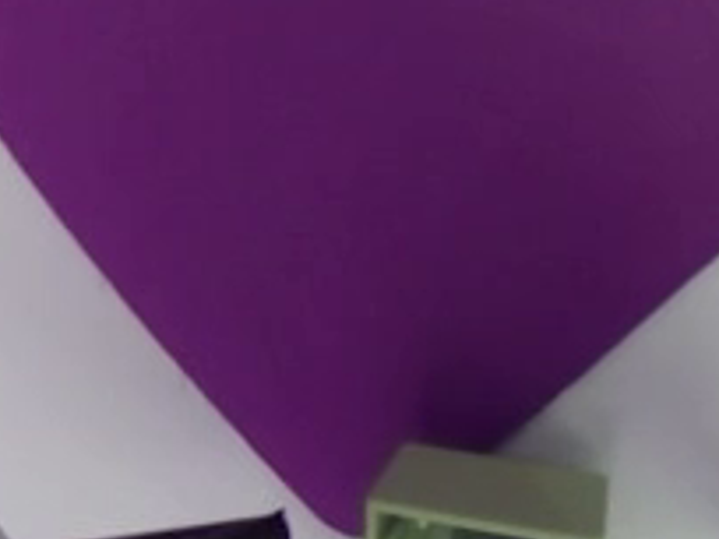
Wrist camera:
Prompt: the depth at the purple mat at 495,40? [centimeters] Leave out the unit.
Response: 11.0

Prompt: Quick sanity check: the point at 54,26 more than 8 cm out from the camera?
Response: yes

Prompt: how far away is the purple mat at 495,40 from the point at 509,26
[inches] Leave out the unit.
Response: 0.1

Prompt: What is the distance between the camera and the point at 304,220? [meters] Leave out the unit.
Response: 0.125

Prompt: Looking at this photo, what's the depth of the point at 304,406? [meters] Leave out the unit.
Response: 0.131

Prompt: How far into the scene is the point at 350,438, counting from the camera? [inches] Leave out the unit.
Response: 5.1

